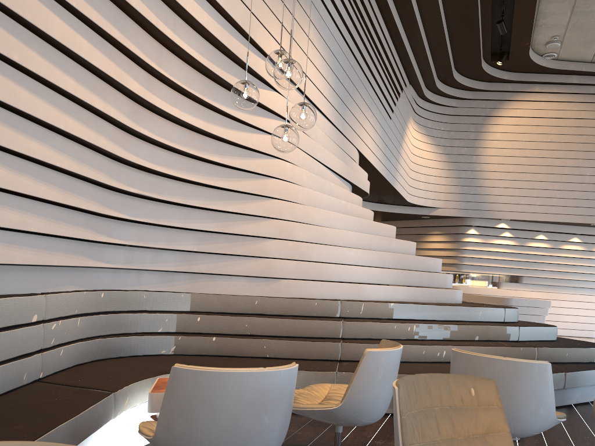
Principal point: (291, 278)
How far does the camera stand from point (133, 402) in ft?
10.8

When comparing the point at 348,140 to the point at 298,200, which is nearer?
the point at 298,200

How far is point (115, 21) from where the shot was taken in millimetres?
2767

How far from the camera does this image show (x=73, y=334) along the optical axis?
3529 mm

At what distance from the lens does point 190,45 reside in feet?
11.0

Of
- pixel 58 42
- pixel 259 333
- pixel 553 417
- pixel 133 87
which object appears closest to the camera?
pixel 58 42

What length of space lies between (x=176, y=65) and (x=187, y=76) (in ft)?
0.45

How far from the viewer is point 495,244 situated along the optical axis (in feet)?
40.6

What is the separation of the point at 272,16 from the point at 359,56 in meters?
2.87

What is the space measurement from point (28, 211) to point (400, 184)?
28.1 ft

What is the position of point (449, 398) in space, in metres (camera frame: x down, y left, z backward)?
(0.50, -0.66, -2.13)

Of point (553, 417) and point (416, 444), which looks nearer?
point (416, 444)

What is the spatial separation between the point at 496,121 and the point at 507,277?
12.9ft

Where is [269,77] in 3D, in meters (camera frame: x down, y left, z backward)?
(-1.67, 0.18, -4.27)

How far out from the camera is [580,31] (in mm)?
9836

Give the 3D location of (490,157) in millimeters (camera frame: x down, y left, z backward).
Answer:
(-2780, -4569, -11788)

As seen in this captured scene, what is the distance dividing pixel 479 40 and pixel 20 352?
9.81 metres

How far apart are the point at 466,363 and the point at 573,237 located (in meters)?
11.1

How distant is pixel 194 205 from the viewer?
13.6ft

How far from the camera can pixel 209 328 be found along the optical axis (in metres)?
4.43

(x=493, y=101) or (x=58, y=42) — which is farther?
(x=493, y=101)

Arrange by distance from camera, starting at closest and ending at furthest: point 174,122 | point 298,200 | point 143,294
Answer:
point 174,122
point 143,294
point 298,200

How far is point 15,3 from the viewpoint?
7.13 ft
